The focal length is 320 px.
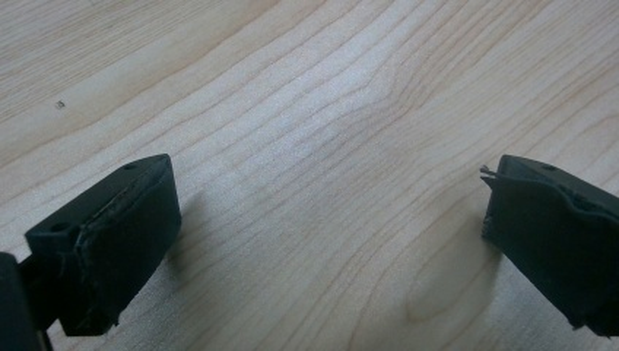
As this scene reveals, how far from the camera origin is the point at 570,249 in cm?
6.5

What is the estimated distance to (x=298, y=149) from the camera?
10.8 cm

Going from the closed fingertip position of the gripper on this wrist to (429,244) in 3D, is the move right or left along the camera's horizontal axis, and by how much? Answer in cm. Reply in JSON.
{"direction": "right", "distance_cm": 2.7}

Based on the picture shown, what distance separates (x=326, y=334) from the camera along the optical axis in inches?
3.48

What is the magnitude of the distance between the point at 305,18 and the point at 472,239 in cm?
10.4

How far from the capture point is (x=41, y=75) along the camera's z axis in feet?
0.386

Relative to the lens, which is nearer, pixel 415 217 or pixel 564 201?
pixel 564 201

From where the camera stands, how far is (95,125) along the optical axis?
0.363ft

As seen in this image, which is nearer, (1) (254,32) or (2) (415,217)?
(2) (415,217)

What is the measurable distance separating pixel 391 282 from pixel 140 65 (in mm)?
118

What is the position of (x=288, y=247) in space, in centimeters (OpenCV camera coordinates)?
(-0.6, 2.2, 9.6)

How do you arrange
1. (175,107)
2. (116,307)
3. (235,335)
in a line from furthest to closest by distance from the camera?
(175,107)
(235,335)
(116,307)

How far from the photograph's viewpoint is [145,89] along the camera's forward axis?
0.116m

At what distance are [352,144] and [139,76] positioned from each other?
0.083 m

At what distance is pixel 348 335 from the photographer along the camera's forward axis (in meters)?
0.088

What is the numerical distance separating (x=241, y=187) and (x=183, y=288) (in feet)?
0.113

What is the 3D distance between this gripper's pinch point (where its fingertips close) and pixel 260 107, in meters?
0.042

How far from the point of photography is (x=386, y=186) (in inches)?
4.08

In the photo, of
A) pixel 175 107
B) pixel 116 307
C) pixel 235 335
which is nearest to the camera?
pixel 116 307

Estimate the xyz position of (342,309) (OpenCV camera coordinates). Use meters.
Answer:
(0.010, 0.039, 0.091)

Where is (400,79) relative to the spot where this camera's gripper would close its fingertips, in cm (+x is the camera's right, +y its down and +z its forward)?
(2.4, -4.2, 0.6)

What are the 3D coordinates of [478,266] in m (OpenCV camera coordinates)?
(0.051, 0.028, 0.095)

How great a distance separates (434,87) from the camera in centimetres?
11.7

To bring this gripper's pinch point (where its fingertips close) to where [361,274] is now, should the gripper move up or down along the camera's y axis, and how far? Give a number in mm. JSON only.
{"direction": "down", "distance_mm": 23}

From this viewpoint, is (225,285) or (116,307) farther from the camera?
(225,285)

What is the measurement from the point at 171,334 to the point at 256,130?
0.067 metres

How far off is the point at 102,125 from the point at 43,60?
0.133ft
